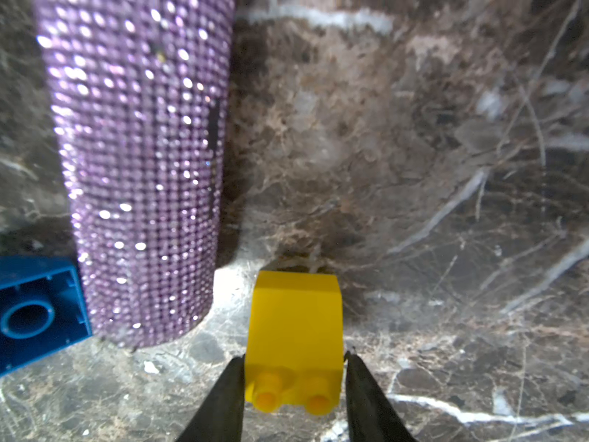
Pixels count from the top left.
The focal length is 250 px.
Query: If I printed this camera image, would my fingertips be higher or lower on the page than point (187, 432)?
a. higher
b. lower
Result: a
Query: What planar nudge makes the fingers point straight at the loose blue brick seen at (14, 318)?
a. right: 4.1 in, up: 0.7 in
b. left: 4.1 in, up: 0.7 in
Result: b
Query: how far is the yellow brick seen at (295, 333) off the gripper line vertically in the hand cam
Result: up: 0.8 in
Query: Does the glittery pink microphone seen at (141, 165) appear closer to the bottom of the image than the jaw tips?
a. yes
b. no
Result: b
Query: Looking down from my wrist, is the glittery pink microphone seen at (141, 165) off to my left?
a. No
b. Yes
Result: b
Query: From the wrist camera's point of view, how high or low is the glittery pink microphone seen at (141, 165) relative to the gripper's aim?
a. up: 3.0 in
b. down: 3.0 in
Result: a
